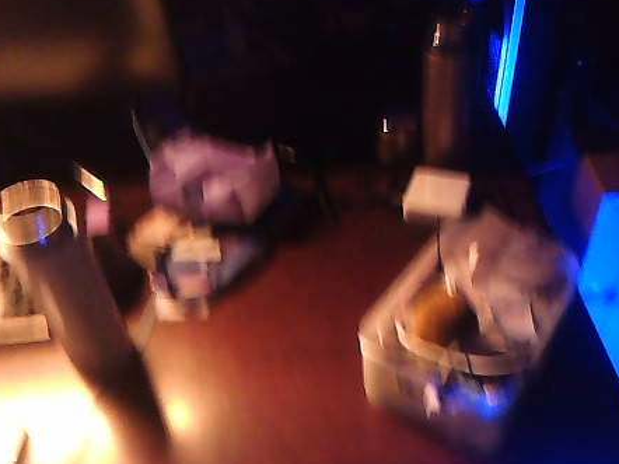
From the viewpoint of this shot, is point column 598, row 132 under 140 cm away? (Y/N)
Y
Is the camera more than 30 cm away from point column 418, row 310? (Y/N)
Y
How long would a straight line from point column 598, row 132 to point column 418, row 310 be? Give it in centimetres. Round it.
48 cm
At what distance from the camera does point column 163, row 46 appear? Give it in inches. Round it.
34 in
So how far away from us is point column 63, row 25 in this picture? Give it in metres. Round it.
0.85 m
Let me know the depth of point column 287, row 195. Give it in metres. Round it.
0.88 m
